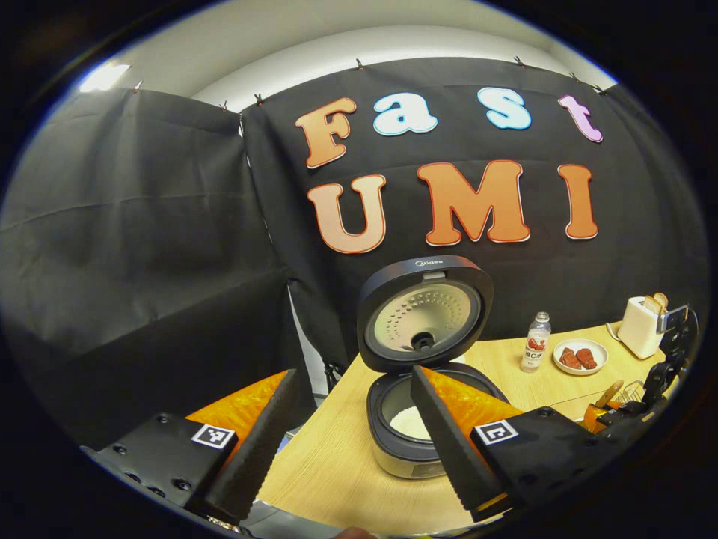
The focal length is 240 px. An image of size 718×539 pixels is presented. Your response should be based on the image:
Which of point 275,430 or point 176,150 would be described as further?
point 176,150

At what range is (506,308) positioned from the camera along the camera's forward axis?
69.2cm

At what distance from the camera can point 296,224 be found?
1.026 metres

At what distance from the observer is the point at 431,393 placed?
0.106 meters

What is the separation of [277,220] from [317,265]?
0.992ft

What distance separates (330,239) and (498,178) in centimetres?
68.1

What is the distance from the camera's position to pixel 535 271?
24.63 inches

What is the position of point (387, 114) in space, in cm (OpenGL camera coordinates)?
(11.2, 64.9, -70.2)

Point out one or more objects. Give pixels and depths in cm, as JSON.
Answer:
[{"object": "rice cooker", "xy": [418, 449], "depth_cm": 25.4}]

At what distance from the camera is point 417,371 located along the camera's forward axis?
0.136 m

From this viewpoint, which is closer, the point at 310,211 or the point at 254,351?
the point at 254,351

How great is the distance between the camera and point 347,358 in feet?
4.028

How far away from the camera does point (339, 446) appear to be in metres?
0.377

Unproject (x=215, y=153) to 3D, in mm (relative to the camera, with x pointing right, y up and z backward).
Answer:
(-602, 567, -769)

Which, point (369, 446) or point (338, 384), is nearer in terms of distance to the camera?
point (369, 446)

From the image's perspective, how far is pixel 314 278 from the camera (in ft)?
3.610

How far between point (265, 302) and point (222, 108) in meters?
1.122

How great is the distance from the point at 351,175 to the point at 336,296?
60.9cm
